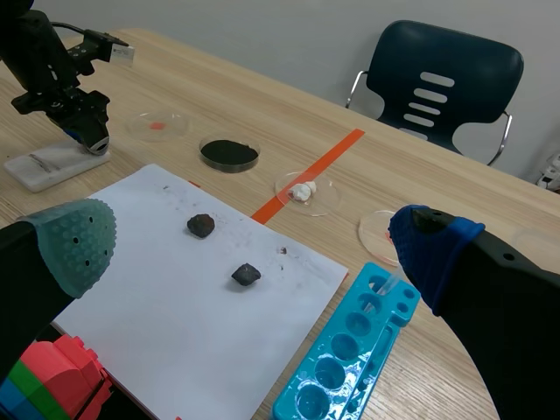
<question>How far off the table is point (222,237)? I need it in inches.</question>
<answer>It's 0.0 inches up.</answer>
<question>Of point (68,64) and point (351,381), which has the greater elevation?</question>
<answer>It's point (68,64).</answer>
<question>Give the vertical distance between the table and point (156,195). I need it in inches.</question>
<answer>Its height is 0.0 inches.</answer>
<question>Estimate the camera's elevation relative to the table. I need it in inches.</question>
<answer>It's 11.6 inches up.</answer>
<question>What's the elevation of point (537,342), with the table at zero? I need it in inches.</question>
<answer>Its height is 9.4 inches.</answer>
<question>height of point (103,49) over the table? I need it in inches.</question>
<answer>It's 5.6 inches up.</answer>
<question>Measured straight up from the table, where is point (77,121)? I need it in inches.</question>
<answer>It's 3.1 inches up.</answer>
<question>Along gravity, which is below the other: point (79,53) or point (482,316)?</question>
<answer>Point (79,53) is lower.</answer>
